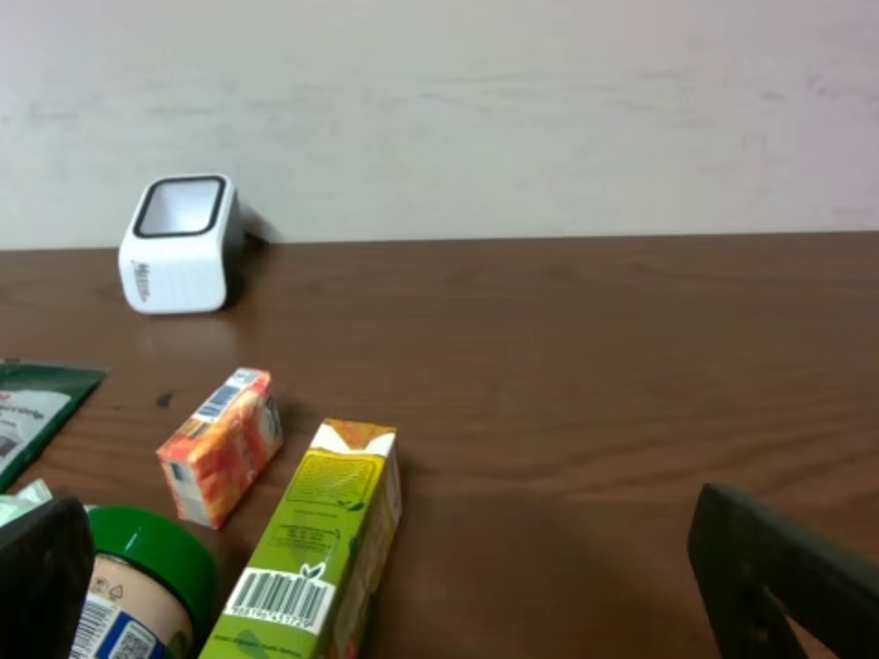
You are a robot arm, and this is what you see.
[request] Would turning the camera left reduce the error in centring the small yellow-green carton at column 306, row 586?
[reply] Yes.
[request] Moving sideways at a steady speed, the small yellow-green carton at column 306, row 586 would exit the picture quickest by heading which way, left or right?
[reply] Left.
